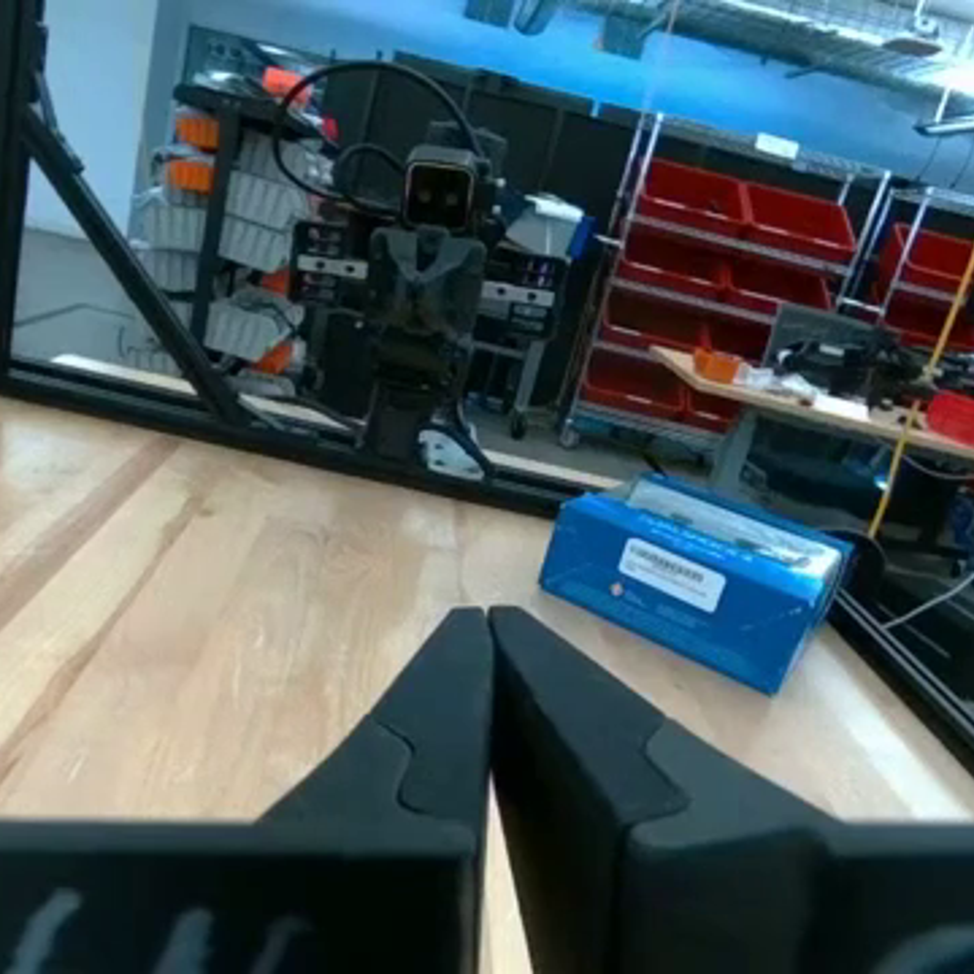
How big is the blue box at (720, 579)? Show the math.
True size ≈ 16.7 cm
Opposite edges: (563, 506), (816, 623)
Size in the image = √((816 - 563)² + (623 - 506)²) = 279 px
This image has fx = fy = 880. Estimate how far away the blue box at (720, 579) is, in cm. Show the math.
Distance = focal length · true size / size in the image = 880 · 16.7 / 279 = 52.7 cm
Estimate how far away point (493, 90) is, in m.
3.924
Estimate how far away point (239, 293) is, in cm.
262.1
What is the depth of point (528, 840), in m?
0.082
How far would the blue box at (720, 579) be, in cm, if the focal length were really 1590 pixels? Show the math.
Distance = focal length · true size / size in the image = 1590 · 16.7 / 279 = 95.2 cm
